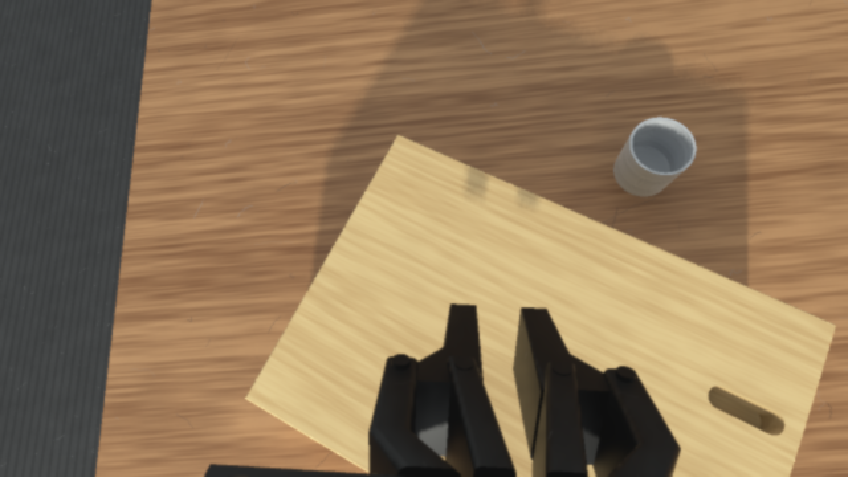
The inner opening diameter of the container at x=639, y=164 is 2.8 cm.
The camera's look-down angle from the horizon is 73 degrees.
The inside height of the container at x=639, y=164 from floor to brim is 2.6 cm.
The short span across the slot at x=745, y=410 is 0.8 cm.
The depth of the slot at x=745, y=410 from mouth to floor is 1.4 cm.
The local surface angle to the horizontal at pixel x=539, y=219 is 0 degrees.
